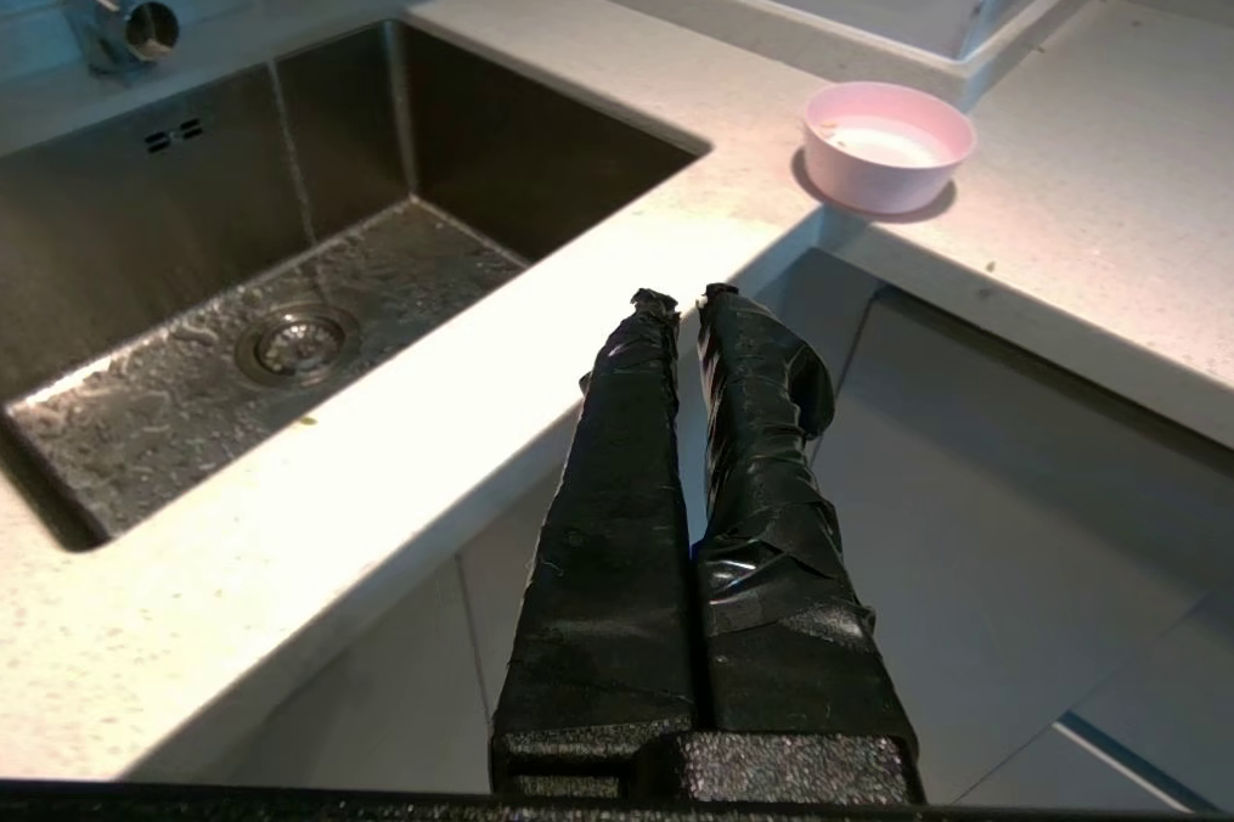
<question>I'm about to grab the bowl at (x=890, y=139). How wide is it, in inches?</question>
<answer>Close to 5 inches.</answer>
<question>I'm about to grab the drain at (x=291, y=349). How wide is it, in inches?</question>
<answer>Close to 4 inches.</answer>
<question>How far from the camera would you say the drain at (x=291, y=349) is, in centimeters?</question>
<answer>I'd estimate 74 centimeters.</answer>
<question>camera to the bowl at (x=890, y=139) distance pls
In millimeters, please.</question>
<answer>588 millimeters or so.</answer>
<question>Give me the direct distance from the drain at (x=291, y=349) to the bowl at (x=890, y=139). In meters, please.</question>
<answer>Best guess: 0.55 meters.</answer>
